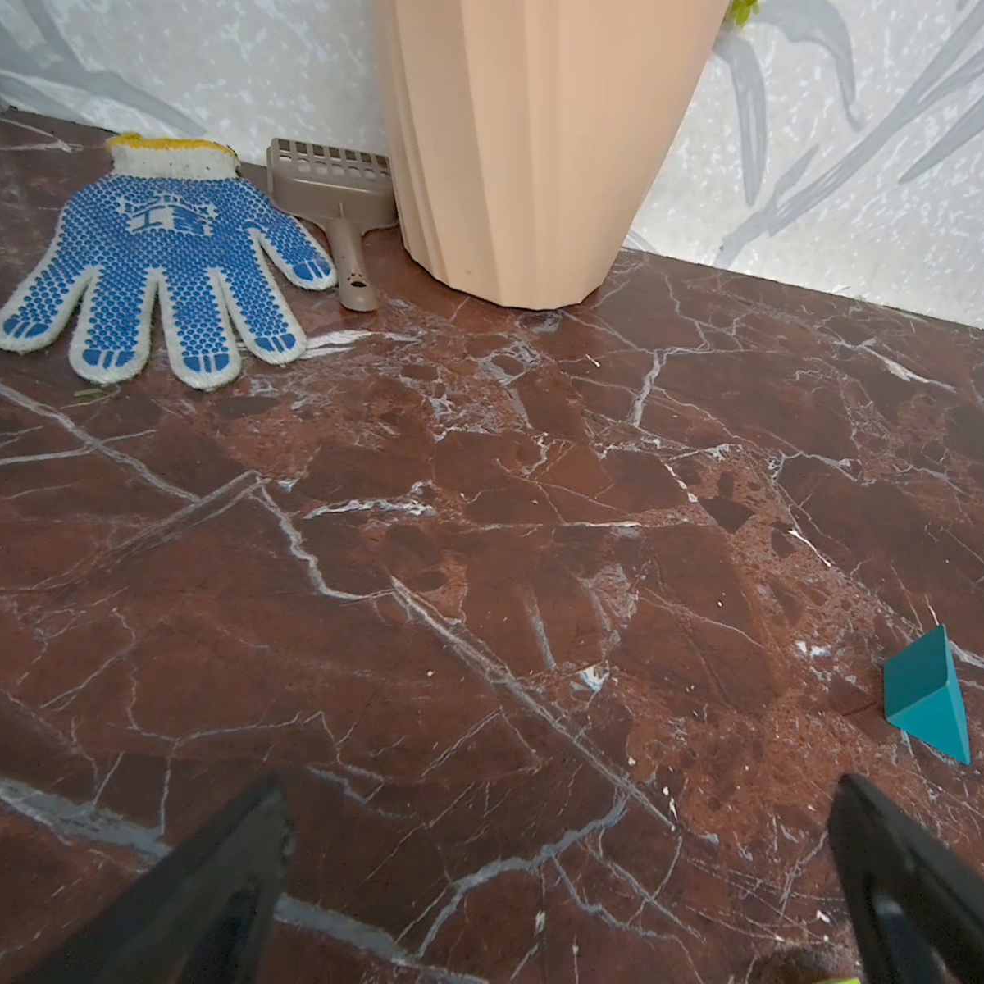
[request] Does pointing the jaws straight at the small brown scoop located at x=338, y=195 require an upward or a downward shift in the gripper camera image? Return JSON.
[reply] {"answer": "up"}
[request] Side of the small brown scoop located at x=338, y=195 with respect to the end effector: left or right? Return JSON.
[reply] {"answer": "left"}
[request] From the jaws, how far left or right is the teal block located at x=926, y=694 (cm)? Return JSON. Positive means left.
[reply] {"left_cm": -15.7}
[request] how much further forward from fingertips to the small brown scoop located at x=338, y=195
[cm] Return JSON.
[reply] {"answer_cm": 35.6}
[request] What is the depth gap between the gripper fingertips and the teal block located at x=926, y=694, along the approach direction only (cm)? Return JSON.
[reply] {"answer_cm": 10.9}
